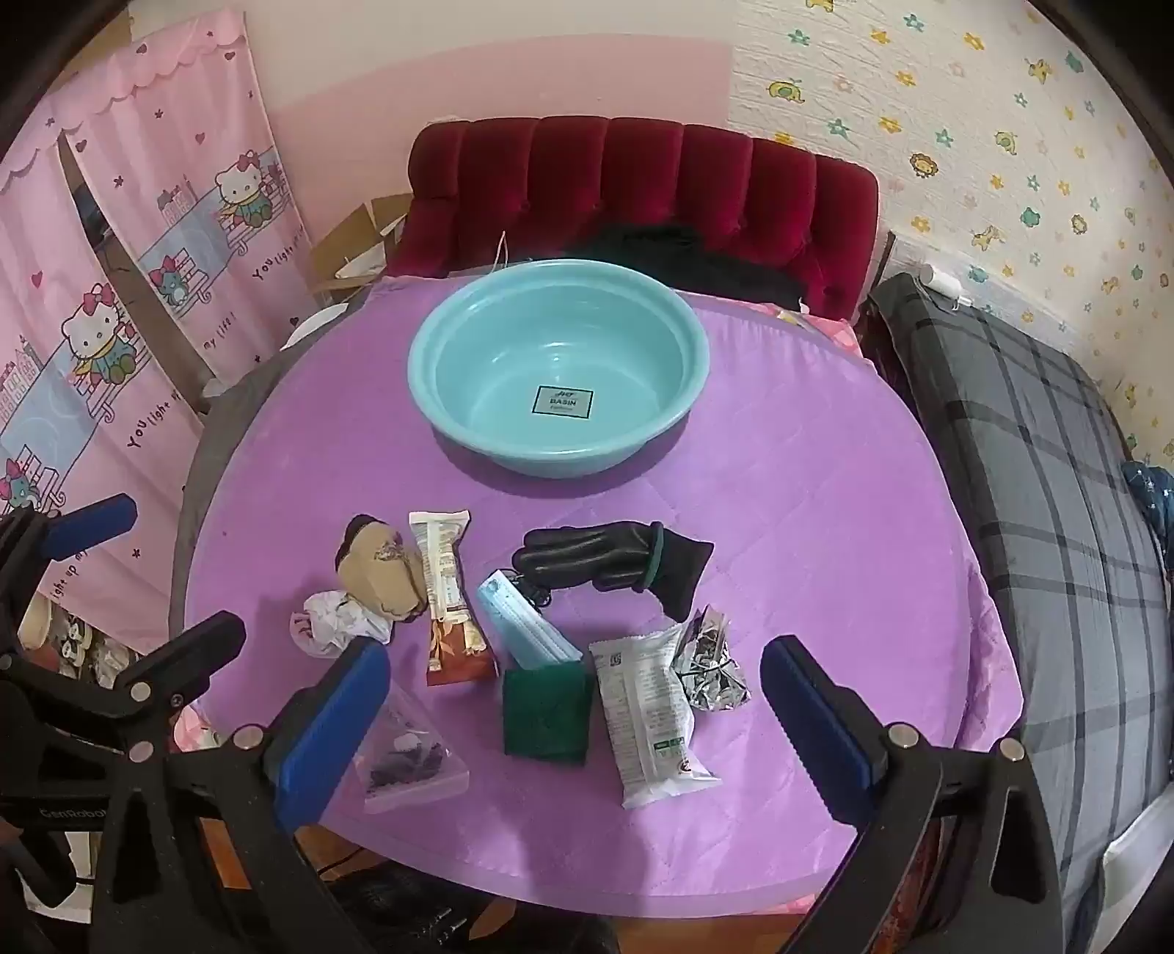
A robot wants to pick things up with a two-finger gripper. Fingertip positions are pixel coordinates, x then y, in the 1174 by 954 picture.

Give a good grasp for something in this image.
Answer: [[605, 764], [706, 732]]

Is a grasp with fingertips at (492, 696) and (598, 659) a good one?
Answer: Yes

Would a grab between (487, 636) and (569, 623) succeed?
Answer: Yes

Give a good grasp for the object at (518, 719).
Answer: [[496, 677], [604, 661]]

